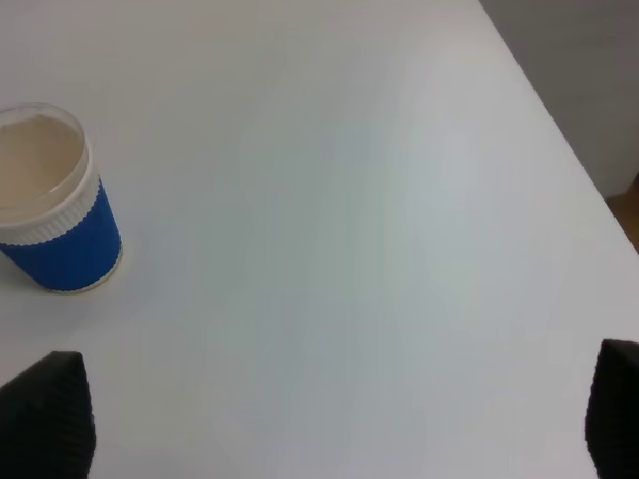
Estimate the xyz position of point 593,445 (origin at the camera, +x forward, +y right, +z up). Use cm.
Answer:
(11.9, 5.0, -3.8)

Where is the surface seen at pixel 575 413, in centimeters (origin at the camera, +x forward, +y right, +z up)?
(35.2, 14.0, -9.5)

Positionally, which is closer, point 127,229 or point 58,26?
point 127,229

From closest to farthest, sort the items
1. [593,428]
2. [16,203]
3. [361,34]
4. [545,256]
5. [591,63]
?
[593,428] < [16,203] < [545,256] < [361,34] < [591,63]

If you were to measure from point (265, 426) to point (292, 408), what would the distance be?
0.059 ft

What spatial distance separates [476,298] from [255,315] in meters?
0.137

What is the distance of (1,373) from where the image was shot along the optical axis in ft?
1.235

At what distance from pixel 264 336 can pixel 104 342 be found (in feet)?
0.314

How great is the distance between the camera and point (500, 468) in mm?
336

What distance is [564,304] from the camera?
0.394 m

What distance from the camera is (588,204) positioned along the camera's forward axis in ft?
1.447

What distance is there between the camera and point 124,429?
354 mm

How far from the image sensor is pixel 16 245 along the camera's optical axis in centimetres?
35.2

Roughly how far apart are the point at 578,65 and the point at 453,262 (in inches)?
22.91

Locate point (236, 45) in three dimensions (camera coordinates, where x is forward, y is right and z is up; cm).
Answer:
(55.8, -7.2, 16.7)

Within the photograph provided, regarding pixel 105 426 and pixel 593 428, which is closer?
pixel 593 428

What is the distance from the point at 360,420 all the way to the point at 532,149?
9.64 inches

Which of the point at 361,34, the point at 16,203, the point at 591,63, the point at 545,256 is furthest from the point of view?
the point at 591,63

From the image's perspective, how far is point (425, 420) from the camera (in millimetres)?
352

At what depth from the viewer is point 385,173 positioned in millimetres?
464

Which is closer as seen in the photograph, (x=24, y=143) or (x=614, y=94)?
(x=24, y=143)

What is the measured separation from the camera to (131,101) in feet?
1.696

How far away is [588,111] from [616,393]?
93.7 cm
